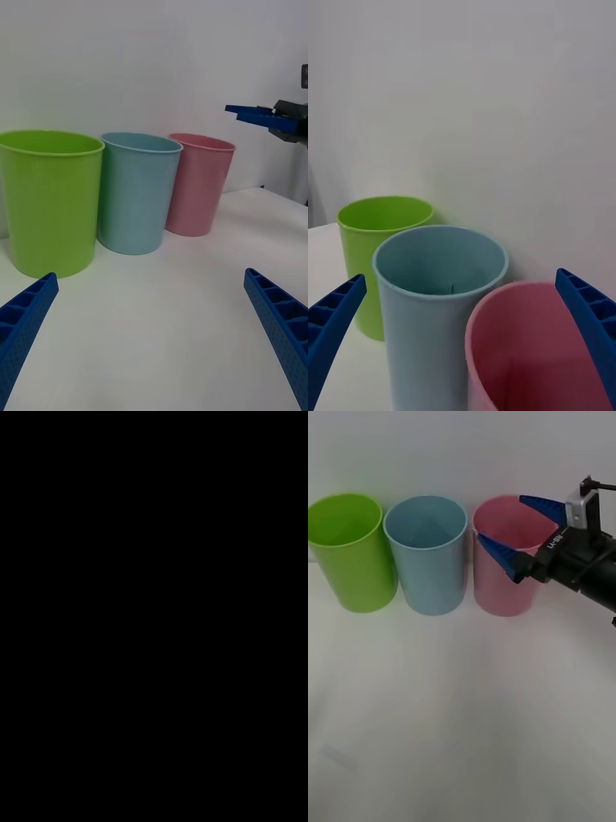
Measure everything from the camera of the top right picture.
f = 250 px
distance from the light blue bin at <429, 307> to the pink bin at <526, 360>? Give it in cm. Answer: approx. 13.5cm
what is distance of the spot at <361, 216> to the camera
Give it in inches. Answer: approx. 19.2in
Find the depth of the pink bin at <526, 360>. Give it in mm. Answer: approx. 284mm
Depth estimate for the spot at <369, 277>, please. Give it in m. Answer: approx. 0.395m
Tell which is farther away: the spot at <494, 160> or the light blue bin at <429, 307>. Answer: the spot at <494, 160>
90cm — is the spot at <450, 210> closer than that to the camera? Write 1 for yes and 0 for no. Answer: 1
